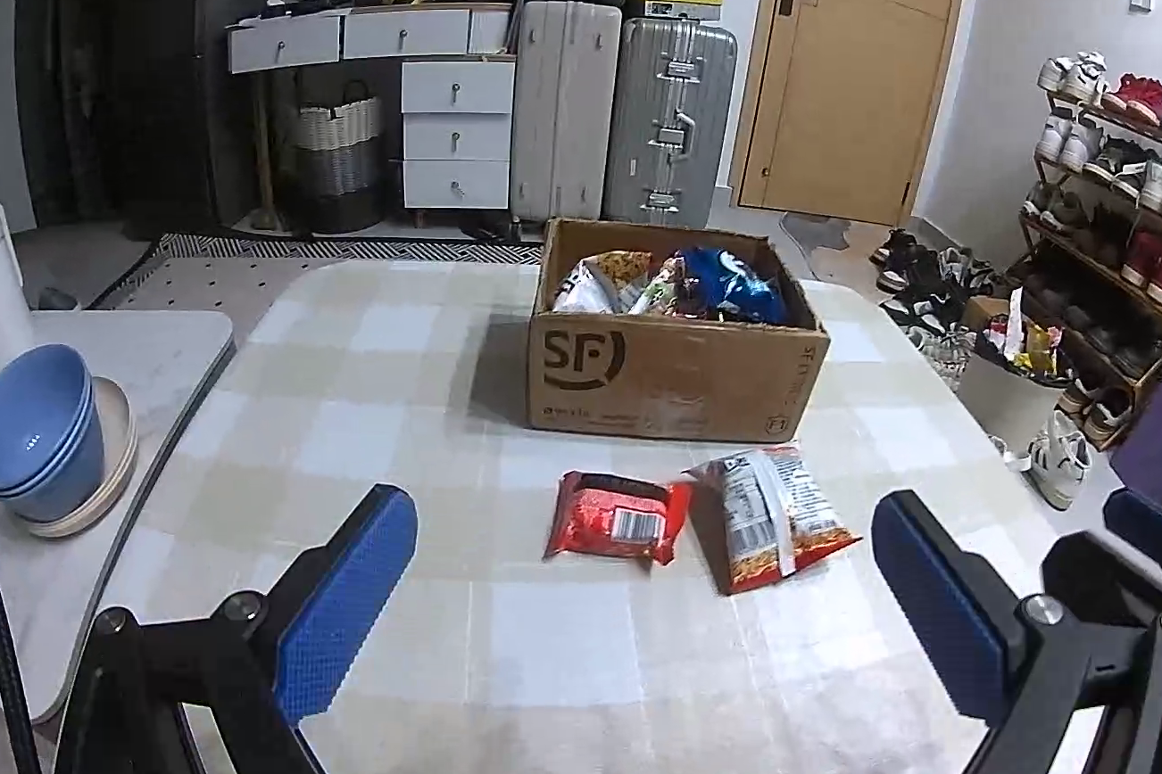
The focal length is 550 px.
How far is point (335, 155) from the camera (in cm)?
163.1
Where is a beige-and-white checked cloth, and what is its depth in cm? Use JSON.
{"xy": [572, 740], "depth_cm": 23.4}
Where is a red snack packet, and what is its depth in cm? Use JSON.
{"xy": [607, 514], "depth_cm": 34.0}
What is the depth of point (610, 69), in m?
1.629
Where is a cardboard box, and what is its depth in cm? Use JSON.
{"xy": [597, 374], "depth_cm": 39.7}
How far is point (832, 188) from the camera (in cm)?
267.9
